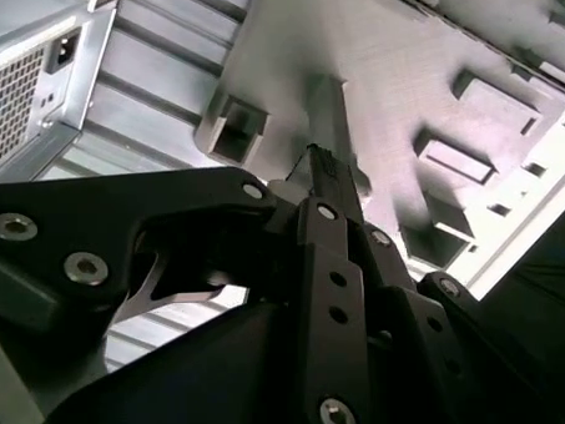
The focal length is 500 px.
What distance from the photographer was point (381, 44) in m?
0.311

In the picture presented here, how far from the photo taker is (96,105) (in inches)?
13.76

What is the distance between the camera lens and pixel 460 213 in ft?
1.197

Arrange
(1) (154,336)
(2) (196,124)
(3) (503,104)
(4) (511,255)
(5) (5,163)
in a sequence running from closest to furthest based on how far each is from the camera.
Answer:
1. (5) (5,163)
2. (3) (503,104)
3. (2) (196,124)
4. (4) (511,255)
5. (1) (154,336)

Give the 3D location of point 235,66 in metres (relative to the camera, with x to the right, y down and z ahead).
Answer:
(-0.031, -0.096, 0.325)

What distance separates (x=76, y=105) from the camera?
0.339 metres

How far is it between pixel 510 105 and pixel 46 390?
32.2 centimetres

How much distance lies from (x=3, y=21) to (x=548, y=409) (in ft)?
0.668

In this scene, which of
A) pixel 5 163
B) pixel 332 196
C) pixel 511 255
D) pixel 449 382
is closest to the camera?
pixel 449 382

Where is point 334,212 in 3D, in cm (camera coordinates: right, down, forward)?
(1.4, 0.0, 12.8)

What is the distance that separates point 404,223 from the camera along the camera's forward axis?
38.3 centimetres

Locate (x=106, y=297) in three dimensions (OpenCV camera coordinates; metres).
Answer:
(-0.026, 0.013, 0.074)

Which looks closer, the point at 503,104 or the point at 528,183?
the point at 503,104

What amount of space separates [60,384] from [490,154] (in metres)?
0.337

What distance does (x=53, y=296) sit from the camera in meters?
0.070

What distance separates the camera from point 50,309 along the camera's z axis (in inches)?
2.78

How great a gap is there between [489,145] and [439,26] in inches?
3.64

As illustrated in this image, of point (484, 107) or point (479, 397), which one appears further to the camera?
point (484, 107)

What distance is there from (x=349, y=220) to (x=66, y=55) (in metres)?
0.239

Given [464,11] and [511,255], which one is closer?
[464,11]

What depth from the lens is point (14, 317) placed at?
0.240 feet

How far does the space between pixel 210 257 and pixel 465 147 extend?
28.0 centimetres

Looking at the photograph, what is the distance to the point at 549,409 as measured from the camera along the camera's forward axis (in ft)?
0.305
